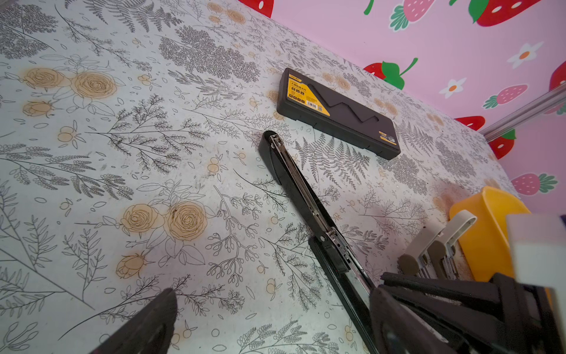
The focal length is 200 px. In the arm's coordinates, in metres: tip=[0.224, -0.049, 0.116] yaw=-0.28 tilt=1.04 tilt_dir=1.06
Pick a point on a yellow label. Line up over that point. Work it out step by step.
Yellow label: at (299, 92)
Where the gripper would land: (228, 305)
Gap right in the image ≈ 0.078 m
Gap up in the image ≈ 0.285 m
Image right, in the arm's axes = (cos(yaw), sin(yaw)) = (cos(-0.28), sin(-0.28)) = (0.961, -0.276)
Image up, in the arm's axes = (-sin(yaw), cos(yaw)) = (0.276, 0.961)
Move = gap right × image right + gap up × image up = 0.078 × (0.961, -0.276) + 0.285 × (0.276, 0.961) = (0.154, 0.252) m
Goal = tip + move = (0.224, -0.049) + (0.154, 0.252) = (0.378, 0.203) m
Length of the move = √(0.154² + 0.252²) = 0.295 m
Already lined up (within 0.02 m)? 0.295 ≥ 0.02, so no
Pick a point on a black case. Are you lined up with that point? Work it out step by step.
Black case: at (354, 123)
Where the gripper would land: (228, 305)
Gap right in the image ≈ 0.190 m
Gap up in the image ≈ 0.264 m
Image right, in the arm's axes = (cos(yaw), sin(yaw)) = (cos(-0.28), sin(-0.28)) = (0.961, -0.276)
Image up, in the arm's axes = (-sin(yaw), cos(yaw)) = (0.276, 0.961)
Move = gap right × image right + gap up × image up = 0.190 × (0.961, -0.276) + 0.264 × (0.276, 0.961) = (0.255, 0.201) m
Goal = tip + move = (0.224, -0.049) + (0.255, 0.201) = (0.479, 0.152) m
Length of the move = √(0.255² + 0.201²) = 0.325 m
Lined up (within 0.02 m)? 0.325 ≥ 0.02, so no
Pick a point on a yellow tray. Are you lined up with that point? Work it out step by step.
Yellow tray: at (484, 242)
Where the gripper would land: (228, 305)
Gap right in the image ≈ 0.396 m
Gap up in the image ≈ 0.082 m
Image right, in the arm's axes = (cos(yaw), sin(yaw)) = (cos(-0.28), sin(-0.28)) = (0.961, -0.276)
Image up, in the arm's axes = (-sin(yaw), cos(yaw)) = (0.276, 0.961)
Move = gap right × image right + gap up × image up = 0.396 × (0.961, -0.276) + 0.082 × (0.276, 0.961) = (0.403, -0.030) m
Goal = tip + move = (0.224, -0.049) + (0.403, -0.030) = (0.627, -0.079) m
Length of the move = √(0.403² + (-0.030)²) = 0.404 m
Lined up (within 0.02 m)? 0.404 ≥ 0.02, so no
